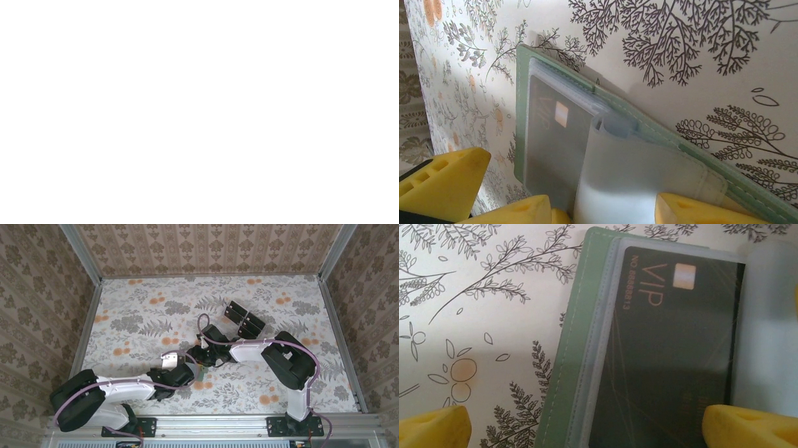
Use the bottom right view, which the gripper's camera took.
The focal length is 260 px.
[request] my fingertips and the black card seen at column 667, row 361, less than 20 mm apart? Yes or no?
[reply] no
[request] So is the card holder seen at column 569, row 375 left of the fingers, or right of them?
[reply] left
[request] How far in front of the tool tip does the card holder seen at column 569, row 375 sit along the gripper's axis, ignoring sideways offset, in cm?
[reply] about 1.6 cm
